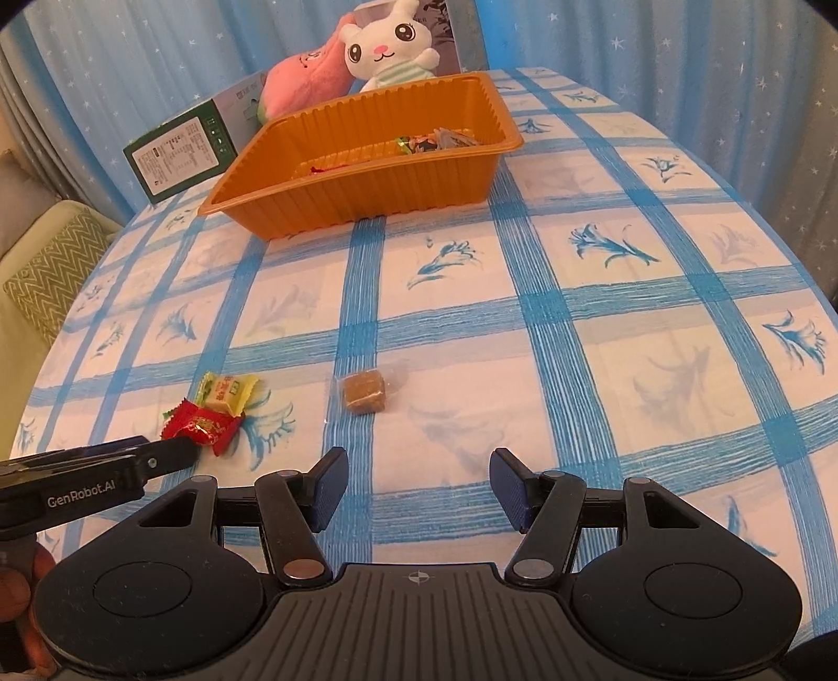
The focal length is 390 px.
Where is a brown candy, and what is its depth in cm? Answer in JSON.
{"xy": [363, 392], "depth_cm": 20.7}
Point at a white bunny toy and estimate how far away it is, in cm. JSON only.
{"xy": [390, 50], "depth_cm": 38.9}
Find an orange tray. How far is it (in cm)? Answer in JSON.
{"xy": [366, 189], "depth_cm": 28.8}
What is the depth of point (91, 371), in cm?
30.3
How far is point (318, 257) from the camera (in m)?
0.309
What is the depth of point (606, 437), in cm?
17.1
